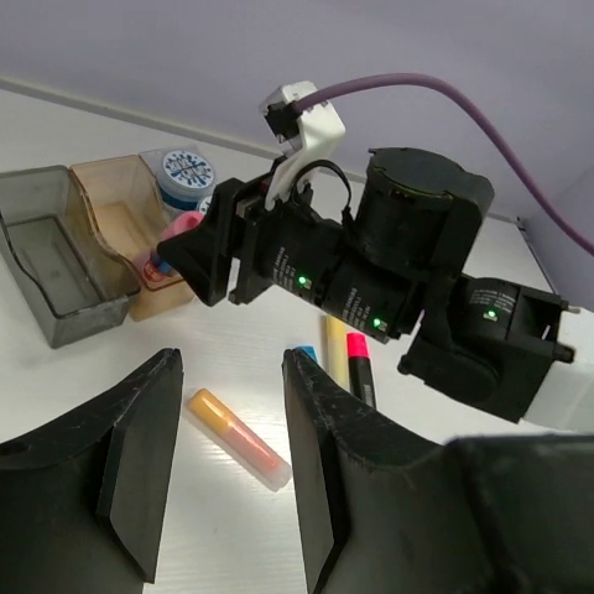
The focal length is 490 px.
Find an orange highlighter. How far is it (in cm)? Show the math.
Position in the image: (219, 420)
Edges: (194, 396), (287, 481)
Size in the image = sqrt((287 - 194)**2 + (481 - 396)**2) = 126 px
True size ~ 11.8 cm
Distance from the camera = focal length * true size / size in the image = 490 * 11.8 / 126 = 45.9 cm
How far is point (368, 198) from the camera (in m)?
0.28
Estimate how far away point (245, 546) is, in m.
0.41
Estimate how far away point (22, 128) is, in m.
0.57
